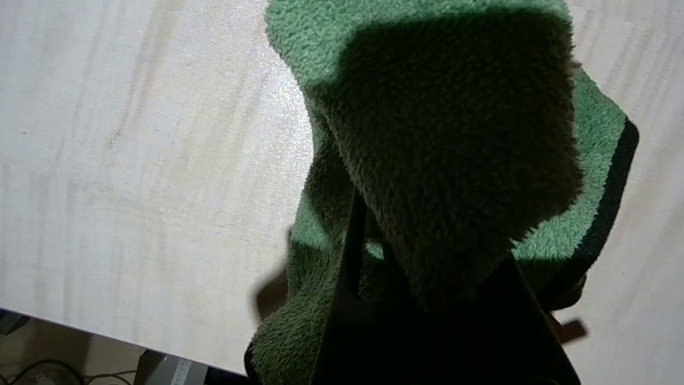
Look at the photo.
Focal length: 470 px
Where along the depth axis is pixel 599,3, counting from the camera, in millimetres?
185 mm
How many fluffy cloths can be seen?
There is one fluffy cloth.
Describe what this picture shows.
A plush green cloth with dark edging is bunched up around a dark gripper, partly in shadow, above a pale surface, with some cables visible in the bottom left corner.
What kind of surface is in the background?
A pale, wood-grained tabletop
I want to know how far the tabletop at 94,96 is from the camera. (in millimetres)
216 mm
